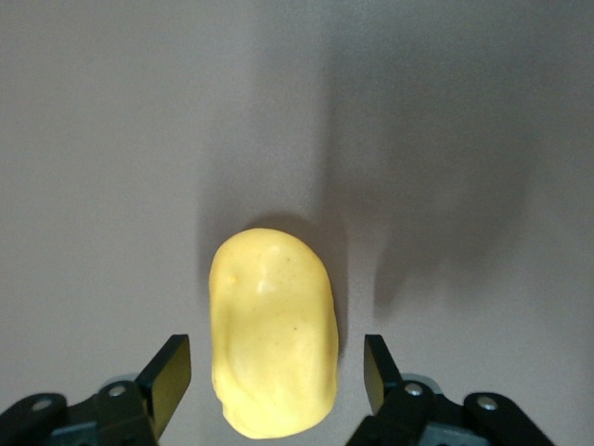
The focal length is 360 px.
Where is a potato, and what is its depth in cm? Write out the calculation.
Position in the image: (273, 320)
Edges: (211, 335), (336, 331)
Size in the image = sqrt((336 - 211)^2 + (335 - 331)^2) = 125 px
Real size ≈ 5.9 cm
Depth = focal length * real size / size in the image = 360 * 5.9 / 125 = 17.0 cm
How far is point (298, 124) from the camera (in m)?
0.17
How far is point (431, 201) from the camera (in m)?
0.16
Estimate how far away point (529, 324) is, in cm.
16.0
